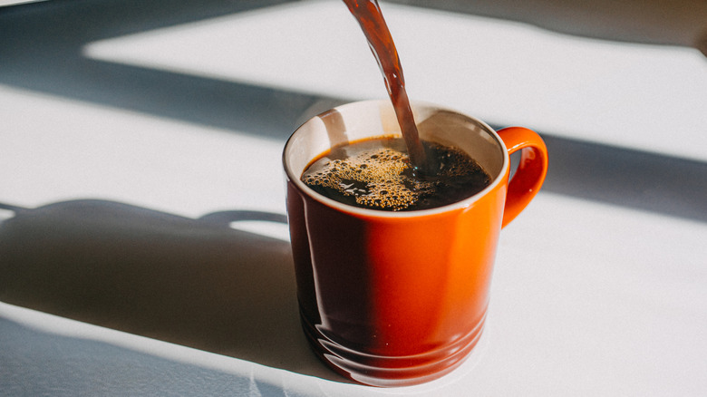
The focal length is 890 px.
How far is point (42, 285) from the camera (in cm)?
41.5
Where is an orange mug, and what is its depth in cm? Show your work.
Position in the image: (402, 256)
Endpoints: (351, 378), (457, 114)
Size in pixels = √((457 − 351)² + (378 − 114)²) = 284 px
Actual size ≈ 11.3 cm
Distance = focal length × actual size ÷ size in pixels = 890 × 11.3 ÷ 284 = 35.4 cm
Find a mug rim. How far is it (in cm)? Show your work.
Position in the image: (407, 212)
Endpoints: (285, 172), (508, 165)
Size in pixels = √((508 − 285)² + (172 − 165)²) = 223 px
Actual size ≈ 8.3 cm
Distance = focal length × actual size ÷ size in pixels = 890 × 8.3 ÷ 223 = 33.1 cm
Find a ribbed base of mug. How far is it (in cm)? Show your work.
Position in the image: (392, 363)
Endpoints: (315, 353), (462, 362)
Size in pixels = √((462 − 315)² + (362 − 353)²) = 147 px
Actual size ≈ 6.1 cm
Distance = focal length × actual size ÷ size in pixels = 890 × 6.1 ÷ 147 = 36.9 cm
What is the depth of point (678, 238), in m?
0.45
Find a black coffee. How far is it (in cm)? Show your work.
Position in the image: (393, 175)
Endpoints: (303, 173), (489, 179)
Size in pixels = √((489 − 303)² + (179 − 173)²) = 186 px
Actual size ≈ 8.1 cm
Distance = focal length × actual size ÷ size in pixels = 890 × 8.1 ÷ 186 = 38.8 cm
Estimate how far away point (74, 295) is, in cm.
41.1
